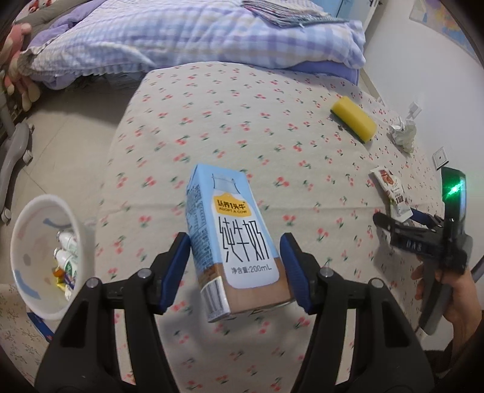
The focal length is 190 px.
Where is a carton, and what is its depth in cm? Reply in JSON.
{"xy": [241, 273], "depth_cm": 8.4}
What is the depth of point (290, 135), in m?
0.245
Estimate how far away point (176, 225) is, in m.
0.174
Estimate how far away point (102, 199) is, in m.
0.184
